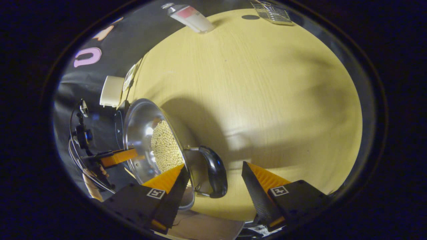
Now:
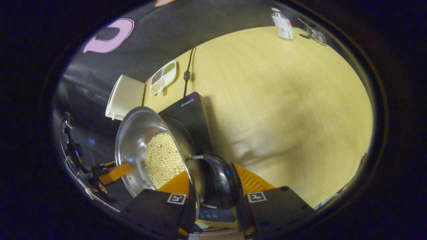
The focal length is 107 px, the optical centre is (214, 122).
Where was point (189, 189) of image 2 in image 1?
on the gripper
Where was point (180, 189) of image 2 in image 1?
on the gripper
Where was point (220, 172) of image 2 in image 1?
on the gripper
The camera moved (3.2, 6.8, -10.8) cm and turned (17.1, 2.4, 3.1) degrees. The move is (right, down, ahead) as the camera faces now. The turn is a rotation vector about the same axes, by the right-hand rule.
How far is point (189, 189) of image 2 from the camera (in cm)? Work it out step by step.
Match in image 1: it moves with the camera, so can't triangulate
Depth ~ 8.0 cm
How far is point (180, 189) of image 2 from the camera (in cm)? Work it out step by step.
Match in image 1: it moves with the camera, so can't triangulate
Depth ~ 7.8 cm
